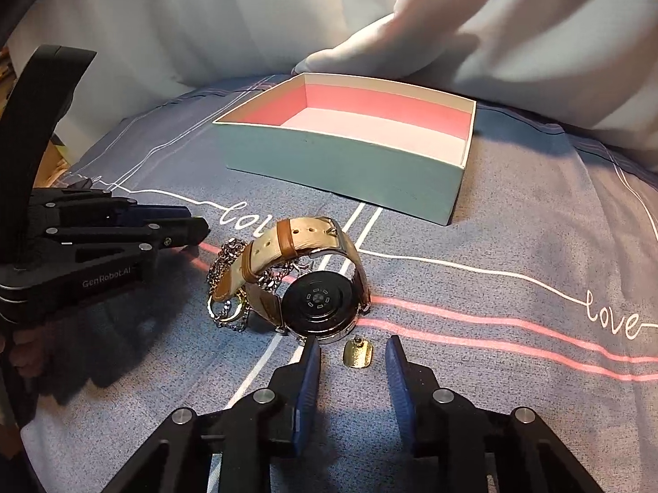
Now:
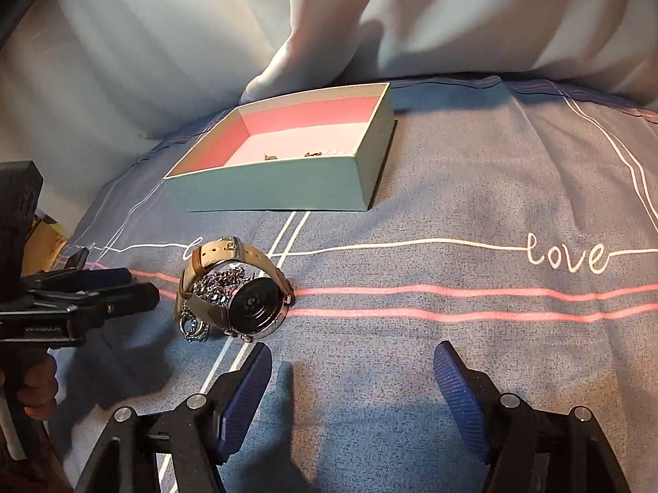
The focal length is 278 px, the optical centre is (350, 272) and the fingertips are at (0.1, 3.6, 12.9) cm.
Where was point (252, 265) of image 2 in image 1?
[353, 258]
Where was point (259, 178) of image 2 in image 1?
[329, 154]
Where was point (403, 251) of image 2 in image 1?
[491, 279]
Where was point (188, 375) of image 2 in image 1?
[215, 372]
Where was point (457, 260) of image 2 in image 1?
[539, 300]
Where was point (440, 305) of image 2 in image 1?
[526, 339]
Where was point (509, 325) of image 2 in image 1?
[572, 372]
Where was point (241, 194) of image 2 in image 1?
[300, 165]
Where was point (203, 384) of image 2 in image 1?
[239, 387]
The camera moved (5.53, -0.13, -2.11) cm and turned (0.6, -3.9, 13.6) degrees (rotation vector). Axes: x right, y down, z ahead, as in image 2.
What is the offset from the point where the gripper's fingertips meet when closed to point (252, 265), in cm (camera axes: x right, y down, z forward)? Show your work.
Match in image 1: (353, 258)
Lens distortion: small
Corrected for the turn = (353, 258) rotated by (-0.6, 3.9, -13.6) degrees = (369, 258)
Shift in x = 369 - 252 = 117 px
Pixels from centre = 369 - 350 = 19 px
Depth = (focal length * move right - pixels from centre * move ahead) / shift = (278 * 5.53 - 19 * (-2.11)) / 117 = (1537.34 - (-40.09)) / 117 = 1577.43 / 117 = 13.5 cm
Right of the camera ≈ -5.0 cm
Down from the camera ≈ -0.4 cm
Offset = (right, down, depth) - fingertips = (-5.0, -0.4, 13.5) - (0.1, 3.6, 12.9) = (-5.1, -4.0, 0.6) cm
Would closing now pinch that exact spot? no
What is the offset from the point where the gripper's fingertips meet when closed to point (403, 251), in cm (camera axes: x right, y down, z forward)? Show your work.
Match in image 1: (491, 279)
Lens distortion: too large to triangulate
Depth by eye ≈ 15.6 cm
Right of the camera = (x - centre x) * depth / focal length = (403 - 350) * 15.6 / 278 = 3.0 cm
Down from the camera = (y - centre y) * depth / focal length = (251 - 272) * 15.6 / 278 = -1.2 cm
Offset = (right, down, depth) - fingertips = (3.0, -1.2, 15.6) - (0.1, 3.6, 12.9) = (2.9, -4.8, 2.7) cm
Would closing now pinch that exact spot? no
